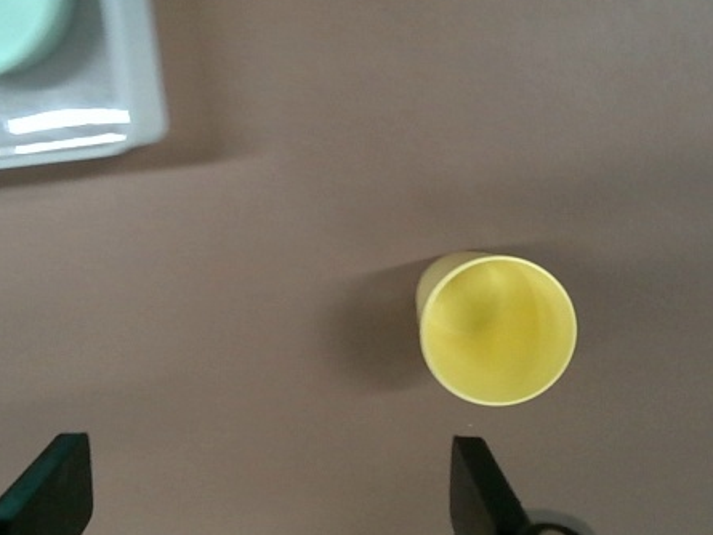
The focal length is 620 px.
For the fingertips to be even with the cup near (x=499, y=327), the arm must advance 21 cm.
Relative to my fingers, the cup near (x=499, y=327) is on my right.
